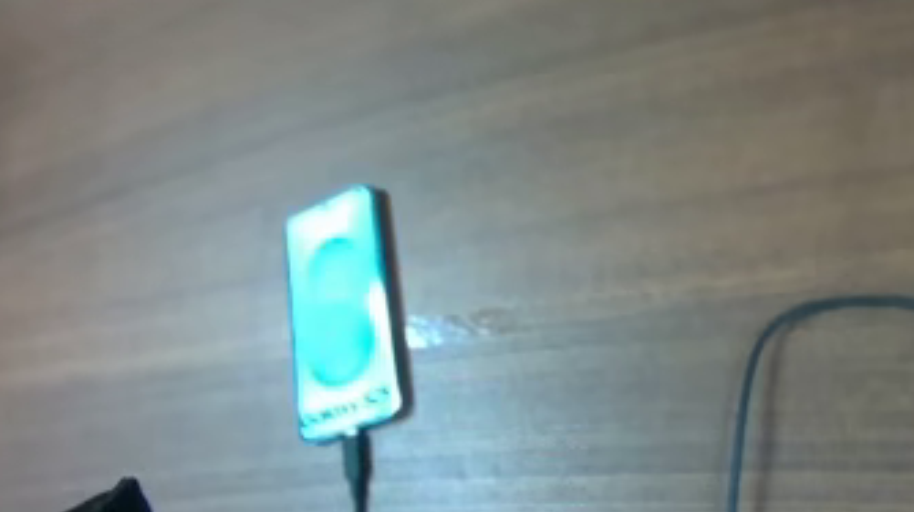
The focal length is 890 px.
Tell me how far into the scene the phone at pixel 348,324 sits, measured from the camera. It's roughly 20.5 inches from the lens.
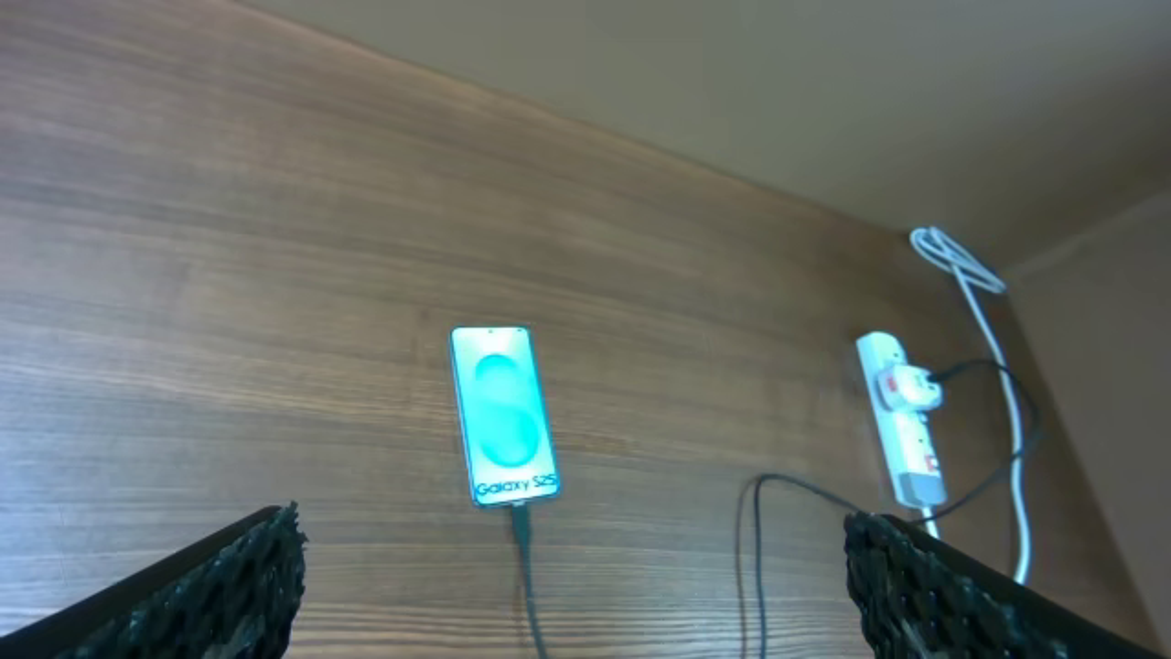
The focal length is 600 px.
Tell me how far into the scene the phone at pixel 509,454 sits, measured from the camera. It's roughly 17.9 inches from the lens.
